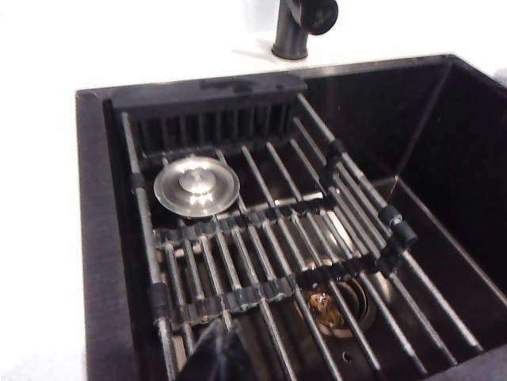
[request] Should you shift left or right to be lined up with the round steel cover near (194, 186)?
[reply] left
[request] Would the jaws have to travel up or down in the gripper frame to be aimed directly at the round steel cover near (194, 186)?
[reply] Down.
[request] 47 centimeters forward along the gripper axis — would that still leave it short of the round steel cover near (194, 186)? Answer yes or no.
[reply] No.
